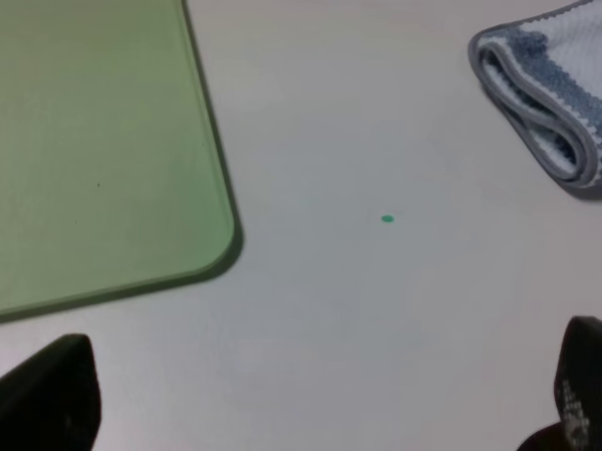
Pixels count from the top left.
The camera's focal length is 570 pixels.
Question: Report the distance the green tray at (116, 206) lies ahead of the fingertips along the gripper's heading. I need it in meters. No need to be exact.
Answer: 0.26 m.

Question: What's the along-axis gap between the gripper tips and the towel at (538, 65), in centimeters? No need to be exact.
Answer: 35 cm.

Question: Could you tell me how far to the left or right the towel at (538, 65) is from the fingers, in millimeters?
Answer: Right by 174 mm.

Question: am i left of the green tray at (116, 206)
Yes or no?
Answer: No.

